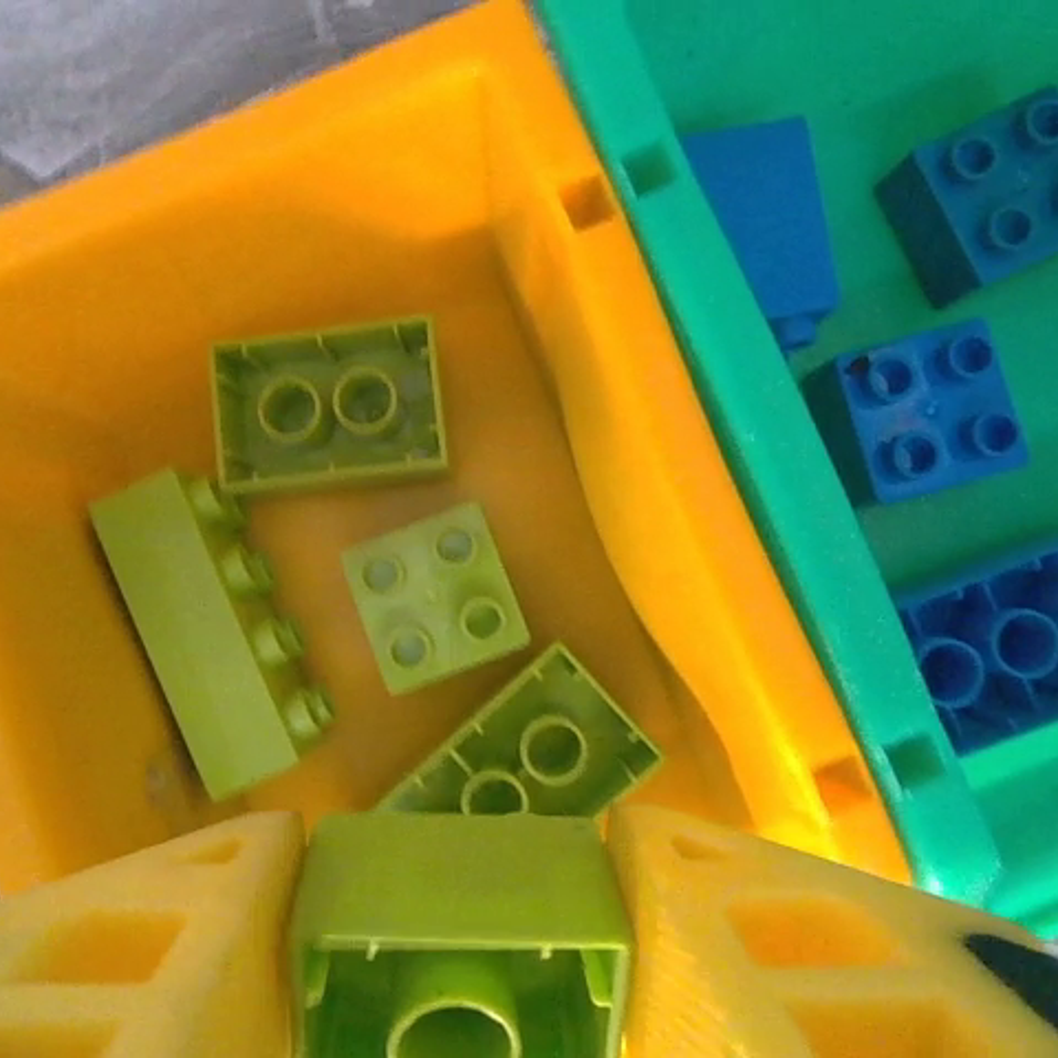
Of the blue lego at (988, 199) and the orange-yellow container at (14, 364), which sits deeper in the scene? Answer in a sentence.
Answer:
The blue lego is more distant.
open gripper how much for the yellow-green lego at (195, 589), in inches? Tell me briefly.
Answer:
Something like 1.0 inches.
distance from camera to the yellow-green lego at (195, 589), in inches? Tell me briefly.
Answer:
Roughly 6.6 inches from the viewpoint.
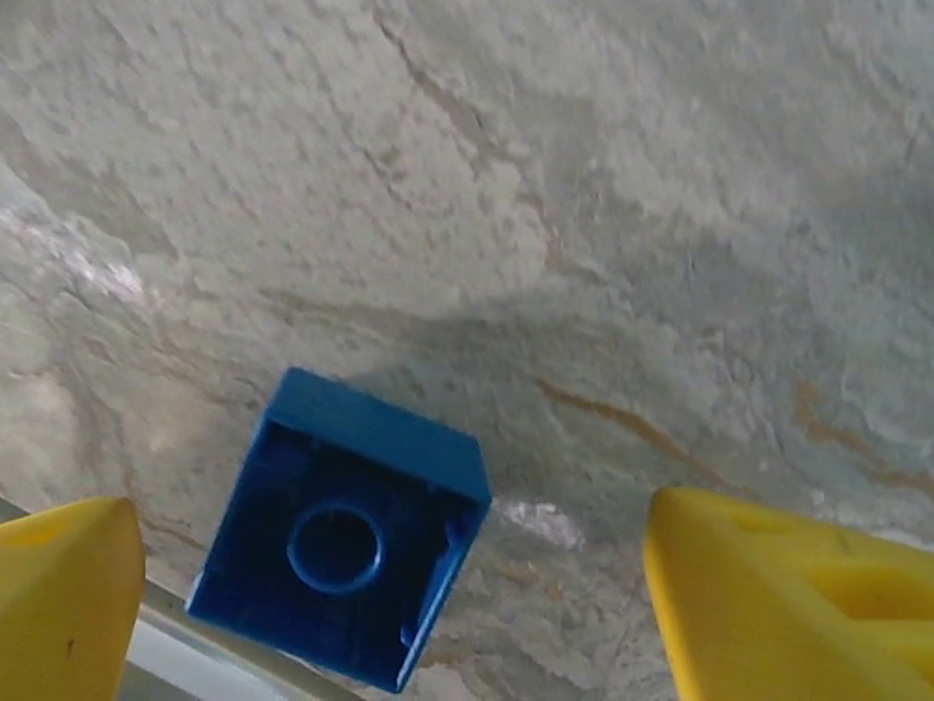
open gripper how much for the blue lego at (357, 509), in inches? Tell me briefly.
Answer:
Something like 1.2 inches.
distance from camera to the blue lego at (357, 509), in inches? Tell me briefly.
Answer:
Roughly 3.9 inches from the viewpoint.
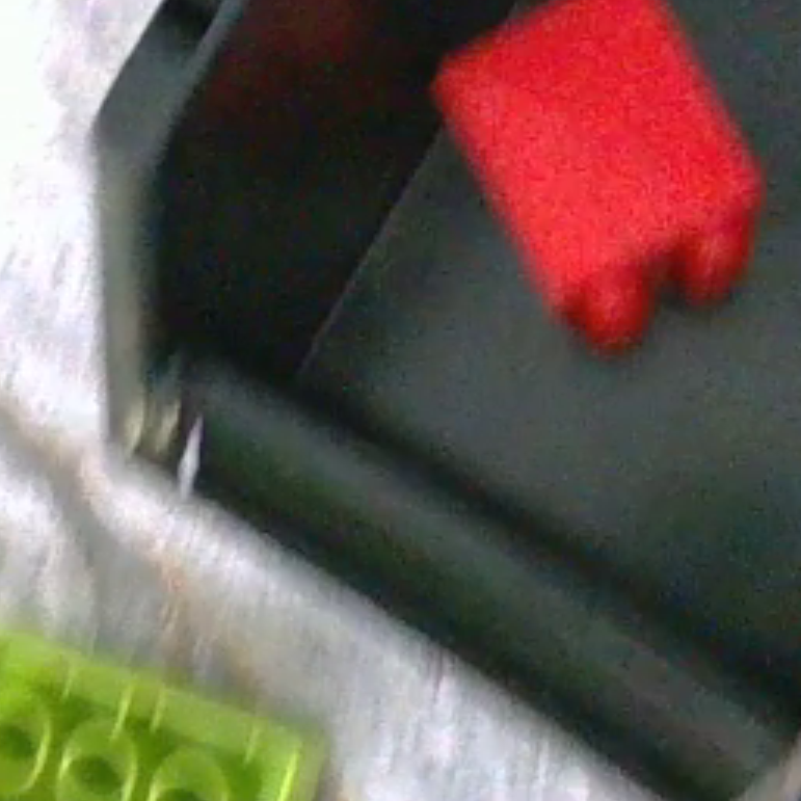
open gripper how much for the red lego at (606, 148), in inches? Tell me briefly.
Answer:
Something like 1.3 inches.
distance from camera to the red lego at (606, 148), in inches? Tell me briefly.
Answer:
Roughly 6.6 inches from the viewpoint.
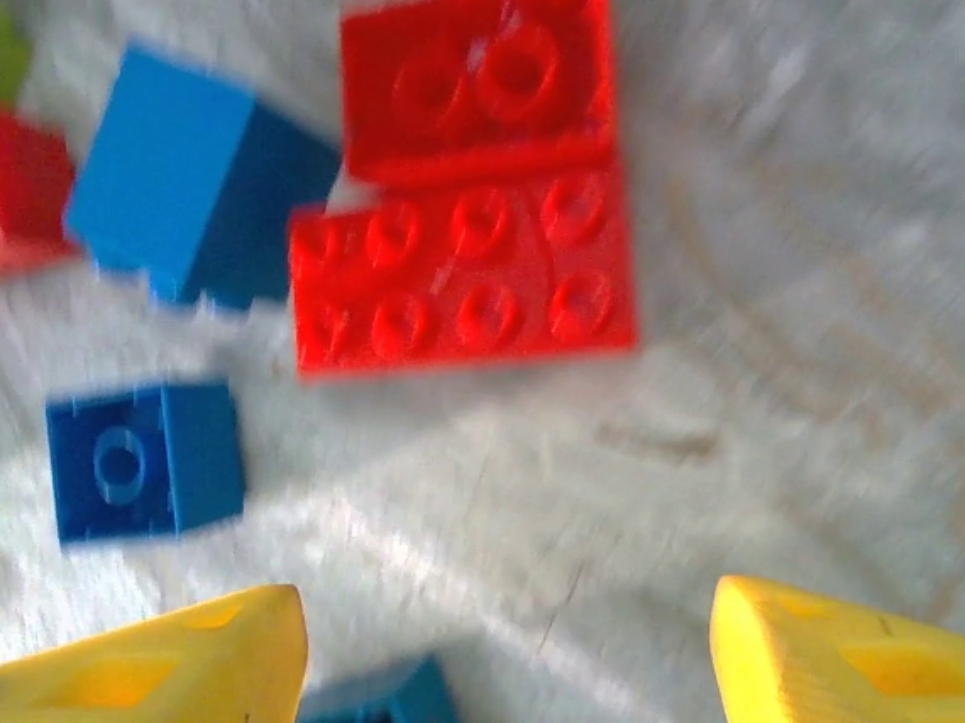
open gripper how much for the smaller red block at (483, 273), in inches? Tell me briefly.
Answer:
Something like 1.2 inches.
distance from camera to the smaller red block at (483, 273), in inches? Tell me briefly.
Answer:
Roughly 4.5 inches from the viewpoint.
